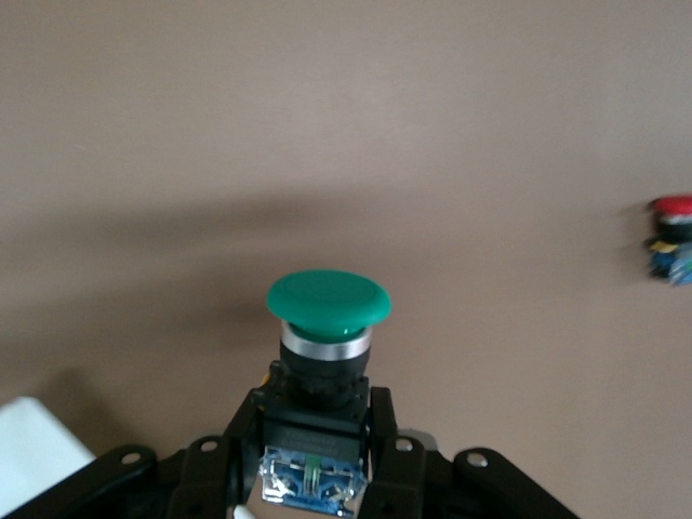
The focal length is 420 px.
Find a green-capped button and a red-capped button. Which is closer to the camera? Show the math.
Green-capped button: at (328, 305), depth ≈ 13.5 cm
Red-capped button: at (671, 205), depth ≈ 36.8 cm
Compare the depths: 13.5 < 36.8
Closer to the camera: green-capped button
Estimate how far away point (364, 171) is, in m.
0.351
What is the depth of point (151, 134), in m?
0.325
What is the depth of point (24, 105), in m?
0.310
